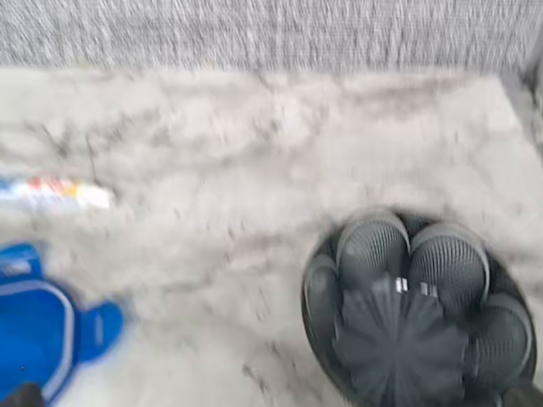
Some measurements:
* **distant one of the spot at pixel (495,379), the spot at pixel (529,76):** The spot at pixel (529,76)
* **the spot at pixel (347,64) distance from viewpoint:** 470 mm
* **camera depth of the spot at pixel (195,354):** 325 mm
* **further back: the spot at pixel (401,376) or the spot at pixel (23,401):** The spot at pixel (401,376)
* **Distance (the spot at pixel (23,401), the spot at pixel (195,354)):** 236 mm
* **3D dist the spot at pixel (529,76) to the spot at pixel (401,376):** 308 mm
